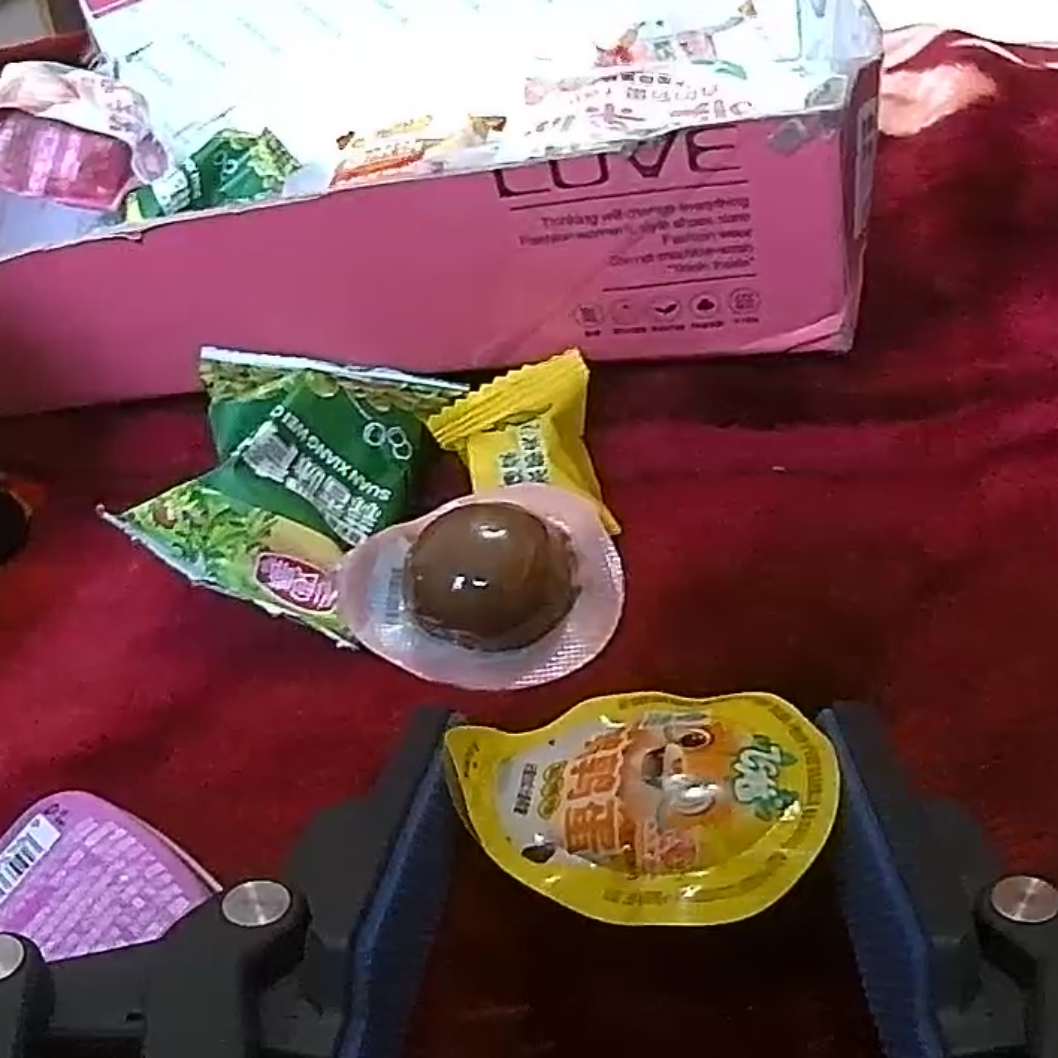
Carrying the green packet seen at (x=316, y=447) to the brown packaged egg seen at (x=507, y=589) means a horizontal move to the right in the frame.
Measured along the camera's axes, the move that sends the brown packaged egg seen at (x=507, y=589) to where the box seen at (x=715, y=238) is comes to 3 cm to the right, 6 cm up and 2 cm forward.
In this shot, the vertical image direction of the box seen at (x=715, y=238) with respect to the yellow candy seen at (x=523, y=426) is up.
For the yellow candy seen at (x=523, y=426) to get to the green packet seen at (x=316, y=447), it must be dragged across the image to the left.
